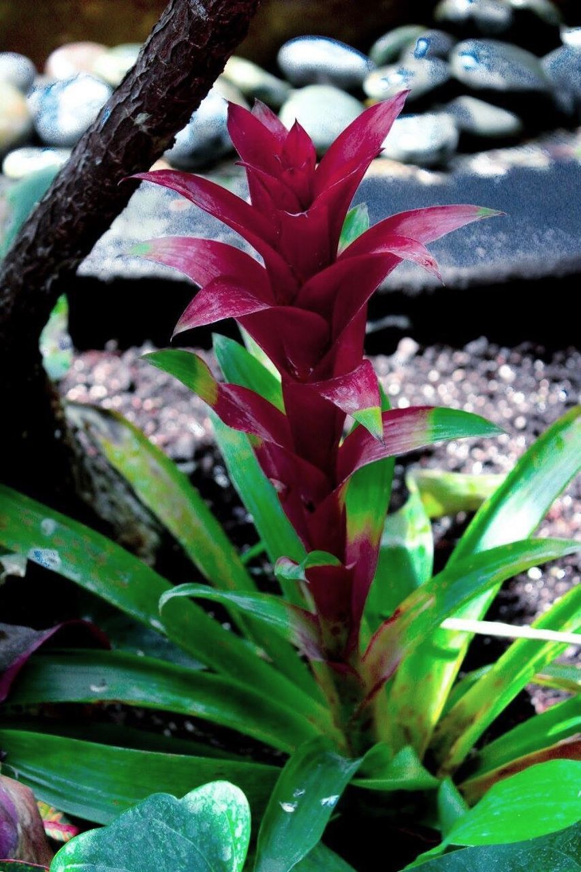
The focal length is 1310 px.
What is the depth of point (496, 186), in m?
1.247
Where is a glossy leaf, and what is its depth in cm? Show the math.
Location: (161, 692)
Edges: (25, 669), (321, 724)
Size in pixels = sqrt((321 - 25)^2 + (724 - 669)^2) = 301 px
Real size ≈ 17.9 cm
Depth = focal length * real size / size in pixels = 1310 * 17.9 / 301 = 77.9 cm
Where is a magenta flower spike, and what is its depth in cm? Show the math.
Location: (309, 336)
Edges: (261, 105), (353, 672)
Size in pixels = sqrt((353 - 261)^2 + (672 - 105)^2) = 574 px
Real size ≈ 28.1 cm
Depth = focal length * real size / size in pixels = 1310 * 28.1 / 574 = 64.1 cm
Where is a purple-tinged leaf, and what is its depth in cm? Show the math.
Location: (409, 435)
Edges: (338, 454), (488, 421)
Size in pixels = sqrt((488 - 338)^2 + (454 - 421)^2) = 154 px
Real size ≈ 7.9 cm
Depth = focal length * real size / size in pixels = 1310 * 7.9 / 154 = 67.2 cm
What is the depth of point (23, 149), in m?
1.296
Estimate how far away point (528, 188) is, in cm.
123.3
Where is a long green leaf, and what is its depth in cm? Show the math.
Location: (182, 516)
Edges: (84, 407), (310, 689)
Size in pixels = sqrt((310 - 84)^2 + (689 - 407)^2) = 361 px
Real size ≈ 24.0 cm
Depth = focal length * real size / size in pixels = 1310 * 24.0 / 361 = 87.1 cm
